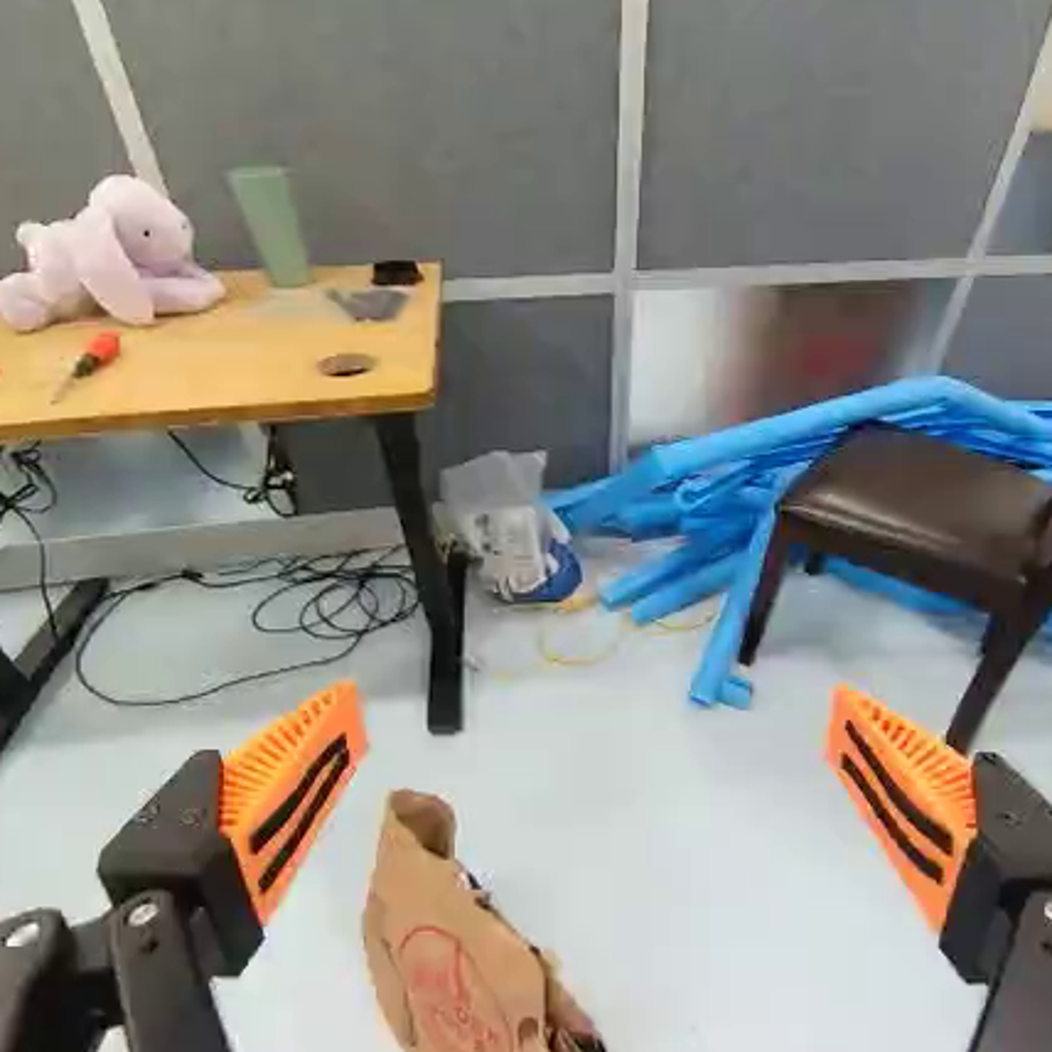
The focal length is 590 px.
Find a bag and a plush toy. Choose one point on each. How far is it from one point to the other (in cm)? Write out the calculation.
Bag: at (475, 981), depth ≈ 64.0 cm
Plush toy: at (109, 261), depth ≈ 79.6 cm
Offset across the image ≈ 103.4 cm
Depth offset = 79.6 - 64.0 = 15.6 cm
Total distance = √(offset across the image² + depth offset²) = √(103.4² + 15.6²) = 104.6 cm
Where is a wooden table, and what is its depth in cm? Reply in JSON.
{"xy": [318, 382], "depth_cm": 72.3}
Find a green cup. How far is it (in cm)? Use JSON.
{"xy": [266, 224], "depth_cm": 91.7}
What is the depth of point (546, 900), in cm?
93.5
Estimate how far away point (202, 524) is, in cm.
144.1
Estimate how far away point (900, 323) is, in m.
1.445
